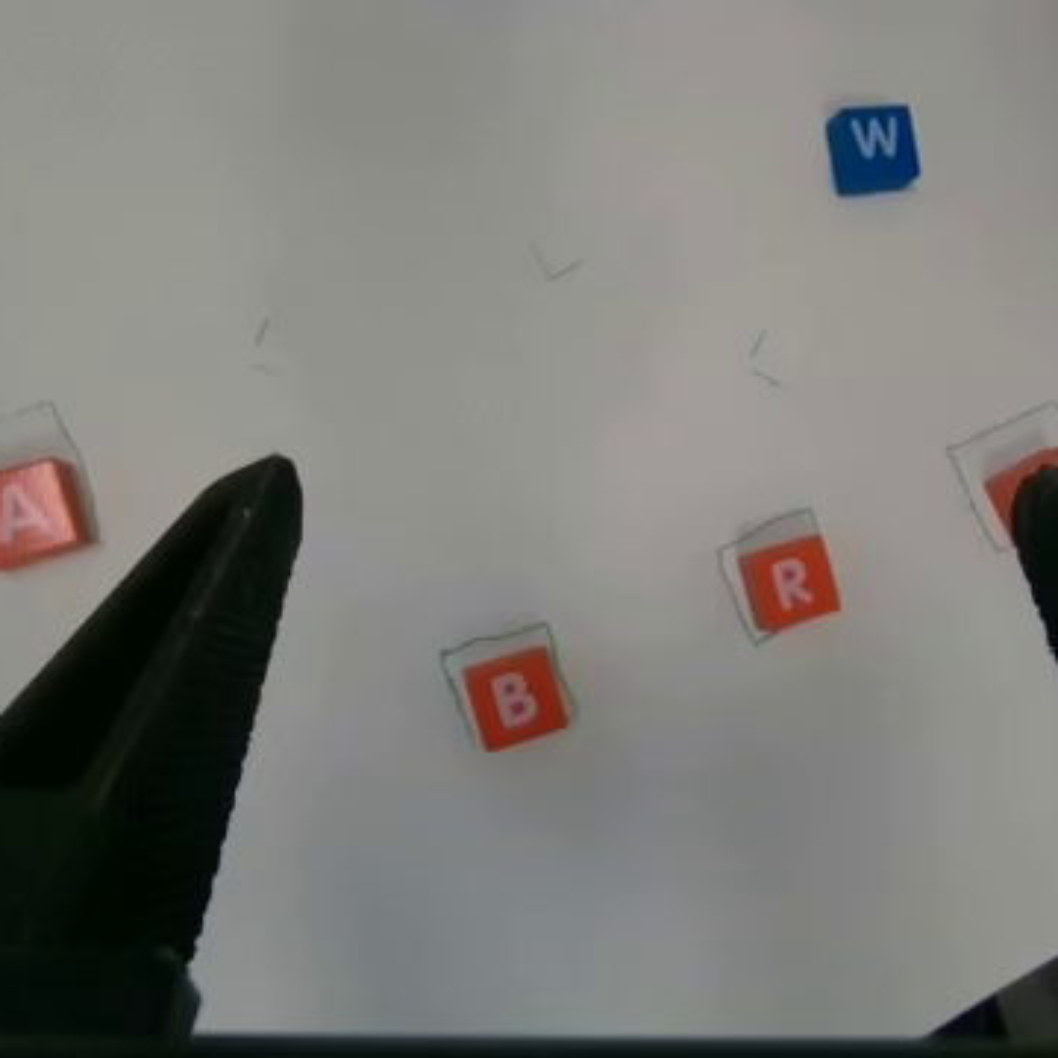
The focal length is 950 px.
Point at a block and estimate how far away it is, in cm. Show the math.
Location: (22, 501)
Edges: (13, 469), (38, 560)
Apparent span = √((38 - 13)² + (560 - 469)²) = 94 px
Real span ≈ 3.0 cm
Depth = focal length × real span / apparent span = 950 × 3.0 / 94 = 30.3 cm
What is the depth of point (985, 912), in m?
0.372
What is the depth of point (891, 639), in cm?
37.2
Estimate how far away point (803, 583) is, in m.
0.350
